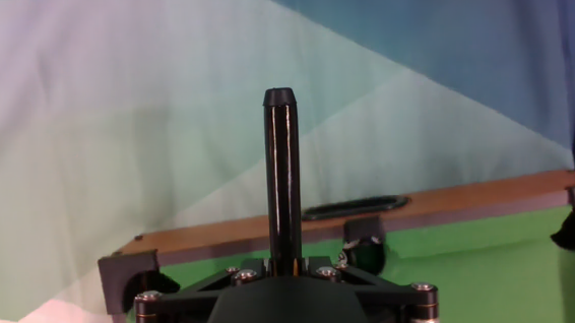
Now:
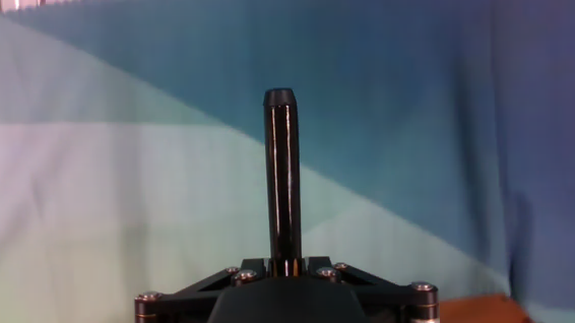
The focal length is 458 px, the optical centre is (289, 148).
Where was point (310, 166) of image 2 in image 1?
[343, 33]
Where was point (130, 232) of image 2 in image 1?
[147, 114]
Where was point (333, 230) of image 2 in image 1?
[374, 105]
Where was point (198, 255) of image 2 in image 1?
[223, 139]
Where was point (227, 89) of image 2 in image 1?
out of view
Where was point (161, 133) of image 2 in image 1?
[178, 1]
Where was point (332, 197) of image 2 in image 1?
[372, 68]
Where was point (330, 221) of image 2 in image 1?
[370, 96]
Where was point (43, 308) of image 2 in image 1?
[52, 204]
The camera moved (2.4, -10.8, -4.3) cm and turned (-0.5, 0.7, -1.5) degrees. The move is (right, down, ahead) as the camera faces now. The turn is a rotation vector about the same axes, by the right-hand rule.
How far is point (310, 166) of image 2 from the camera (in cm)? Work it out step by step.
Match in image 1: (343, 33)
Lens distortion: small
With the camera's turn undone = (343, 33) rotated by (0.5, -0.7, 1.5) degrees = (340, 30)
Parallax in y = 30 − 166 = -136 px
Pixels from centre = 30 − 148 = -118 px
Depth = (focal length × move down − pixels from centre × move ahead) ÷ parallax = (458 × (-10.8) − (-118) × (-4.3)) ÷ (-136) = (-4946.4 − 507.4) ÷ (-136) = -5453.8 ÷ (-136) = 40.1 cm
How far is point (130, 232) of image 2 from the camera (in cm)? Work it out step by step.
Match in image 1: (147, 114)
Lens distortion: small
With the camera's turn undone = (147, 114) rotated by (0.5, -0.7, 1.5) degrees = (142, 106)
Parallax in y = 106 − 232 = -126 px
Pixels from centre = 106 − 148 = -42 px
Depth = (focal length × move down − pixels from centre × move ahead) ÷ parallax = (458 × (-10.8) − (-42) × (-4.3)) ÷ (-126) = (-4946.4 − 180.6) ÷ (-126) = -5127 ÷ (-126) = 40.7 cm
